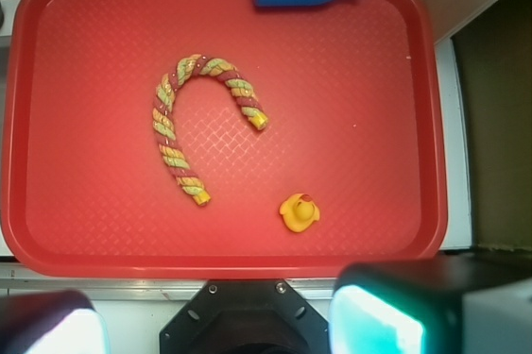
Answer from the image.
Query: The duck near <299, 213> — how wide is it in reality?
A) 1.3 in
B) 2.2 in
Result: A
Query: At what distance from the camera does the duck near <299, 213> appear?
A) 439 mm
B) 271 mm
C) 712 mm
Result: B
